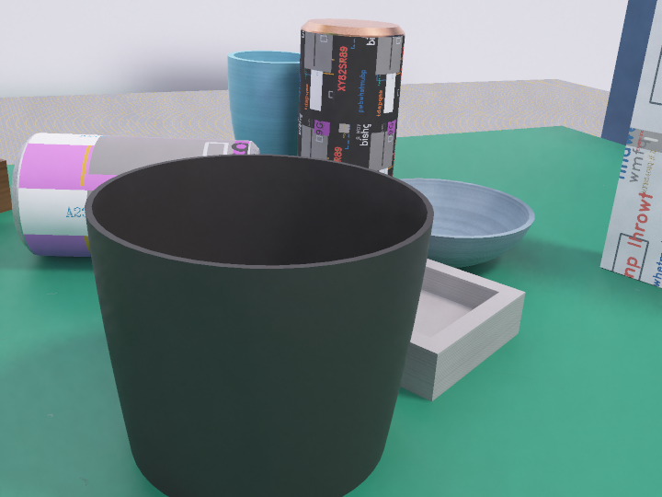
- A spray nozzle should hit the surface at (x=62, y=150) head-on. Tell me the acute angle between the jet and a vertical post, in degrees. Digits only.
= 27
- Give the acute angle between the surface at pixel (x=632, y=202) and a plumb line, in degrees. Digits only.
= 0
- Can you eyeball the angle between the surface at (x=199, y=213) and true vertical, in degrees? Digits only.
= 4
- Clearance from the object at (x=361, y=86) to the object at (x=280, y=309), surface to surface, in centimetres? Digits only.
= 16.6
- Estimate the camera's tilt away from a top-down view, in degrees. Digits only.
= 67
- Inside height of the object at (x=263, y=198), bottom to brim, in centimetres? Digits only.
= 8.4
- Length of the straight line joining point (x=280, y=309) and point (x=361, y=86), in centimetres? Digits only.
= 27.4
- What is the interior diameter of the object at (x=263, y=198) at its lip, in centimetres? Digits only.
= 10.4
